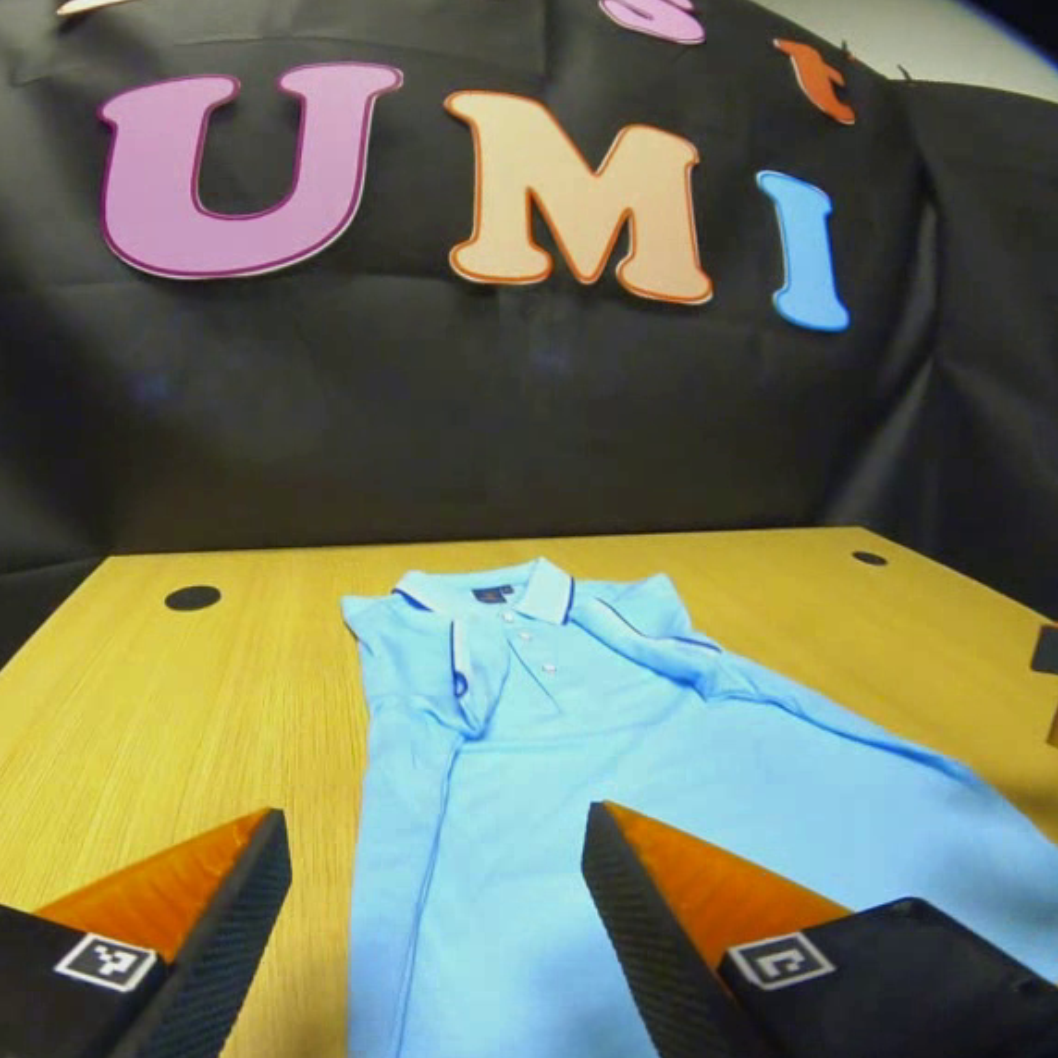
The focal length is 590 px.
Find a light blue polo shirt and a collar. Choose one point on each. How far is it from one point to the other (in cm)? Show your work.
Light blue polo shirt: at (559, 698), depth: about 37.4 cm
Collar: at (542, 583), depth: about 55.0 cm
Offset across the image: about 8.5 cm
Depth offset = 55.0 - 37.4 = 17.6 cm
Distance = sqrt(offset across the image^2 + depth offset^2) = sqrt(8.5^2 + 17.6^2) = 19.5 cm
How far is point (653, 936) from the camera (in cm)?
8.4
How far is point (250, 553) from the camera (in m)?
0.636
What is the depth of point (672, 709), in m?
0.353
